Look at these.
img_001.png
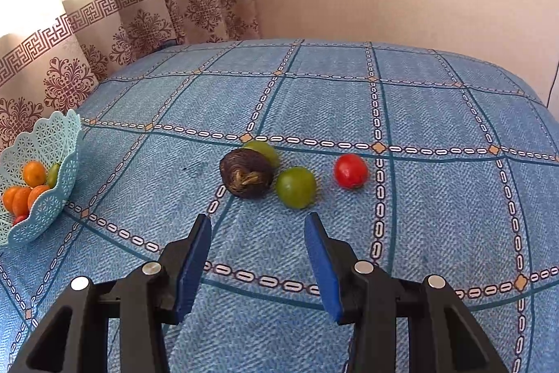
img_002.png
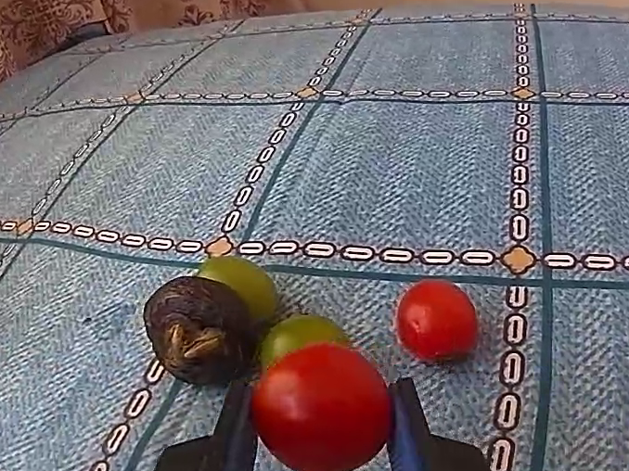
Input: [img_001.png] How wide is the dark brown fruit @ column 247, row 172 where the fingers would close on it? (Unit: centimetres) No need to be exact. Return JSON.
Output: {"result_cm": 4}
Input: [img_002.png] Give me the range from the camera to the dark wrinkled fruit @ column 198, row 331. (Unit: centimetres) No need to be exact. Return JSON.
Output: {"result_cm": 18}
